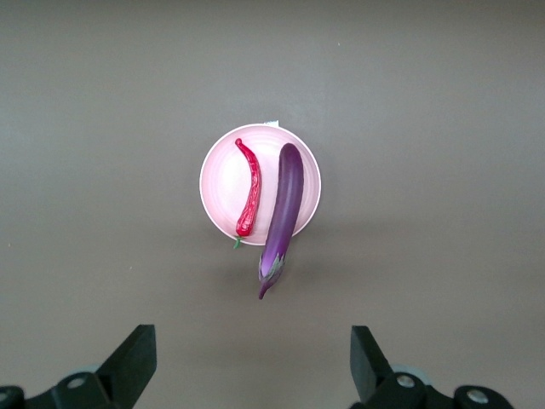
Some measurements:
Give the depth of point <392, 308> relative to the camera.
(A) 27.7 centimetres
(B) 58.7 centimetres
(C) 13.1 centimetres
B
Could you estimate how far point <358, 101> is from the camera?
(A) 17.7 centimetres
(B) 37.0 centimetres
(C) 25.6 centimetres
(D) 53.5 centimetres
D
What is the depth value of point <74, 254>?
(A) 59.0 centimetres
(B) 32.0 centimetres
(C) 17.3 centimetres
A
Report the depth value at point <157, 106>.
(A) 54.5 centimetres
(B) 110.7 centimetres
A
how far between point <358, 101> and point <97, 298>
(A) 27.5 centimetres
(B) 57.7 centimetres
B
In this photo, does point <97, 298> lie less than 30 centimetres from the point the shot was taken from?
(A) Yes
(B) No
B
If you measured straight from point <275, 147> to point <157, 106> with a ruler, what would you get?
(A) 9.7 centimetres
(B) 20.8 centimetres
B
What distance is point <275, 147> from the camera at?
(A) 54.4 centimetres
(B) 90.9 centimetres
A
